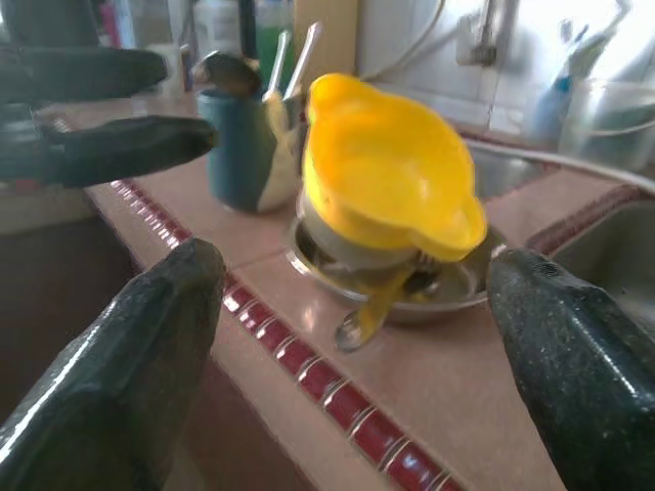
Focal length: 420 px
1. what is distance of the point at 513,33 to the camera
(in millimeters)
627 millimeters
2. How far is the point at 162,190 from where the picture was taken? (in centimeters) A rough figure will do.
40 centimeters
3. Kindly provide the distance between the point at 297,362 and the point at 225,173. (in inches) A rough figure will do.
7 inches
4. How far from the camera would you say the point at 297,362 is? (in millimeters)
210 millimeters
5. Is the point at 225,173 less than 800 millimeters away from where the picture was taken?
Yes
